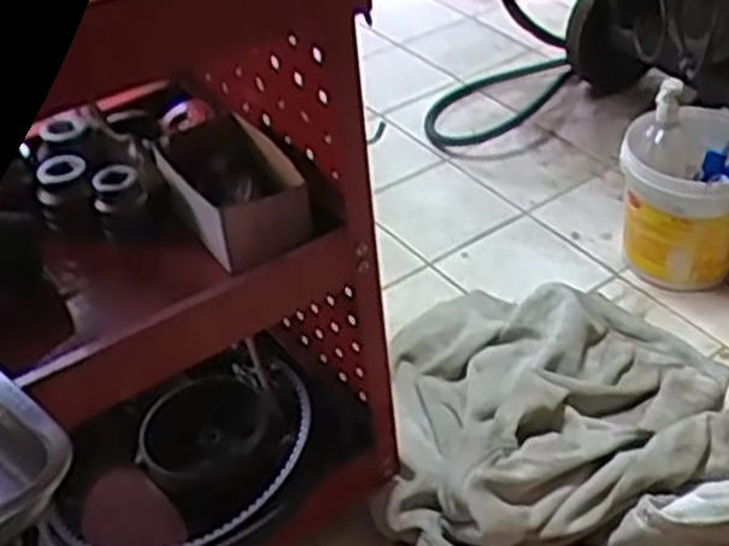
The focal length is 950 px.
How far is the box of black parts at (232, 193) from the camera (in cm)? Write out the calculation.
Edge pixels: (204, 120), (273, 258)
Actual size ~ 13.7 cm
Size in pixels = sqrt((273 - 204)**2 + (258 - 120)**2) = 154 px
Depth = focal length * actual size / size in pixels = 950 * 13.7 / 154 = 84.5 cm
